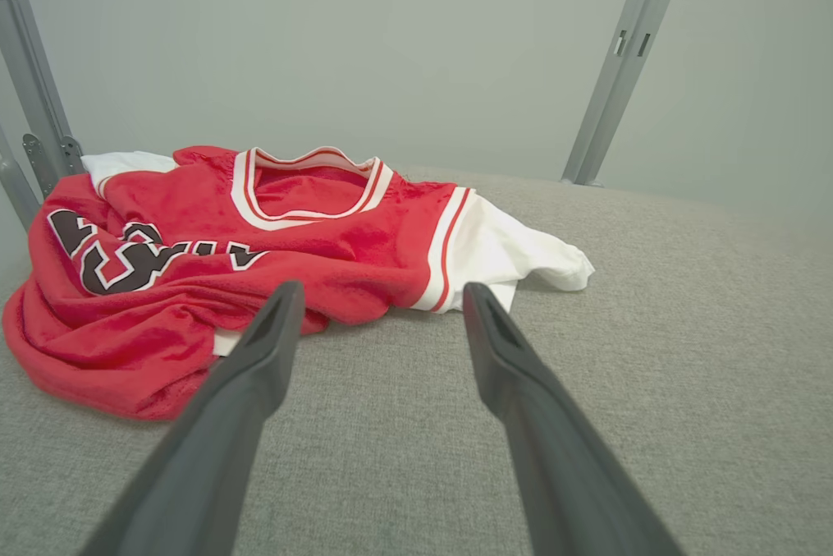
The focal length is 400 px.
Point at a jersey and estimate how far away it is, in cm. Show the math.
Position in the image: (304, 228)
Endpoints: (11, 296), (581, 251)
Apparent size = √((581 - 11)² + (296 - 251)²) = 572 px
Physical size ≈ 33.2 cm
Depth = focal length · physical size / apparent size = 400 · 33.2 / 572 = 23.2 cm
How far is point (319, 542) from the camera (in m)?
0.143
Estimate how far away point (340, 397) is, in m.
0.185
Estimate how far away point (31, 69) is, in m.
0.565
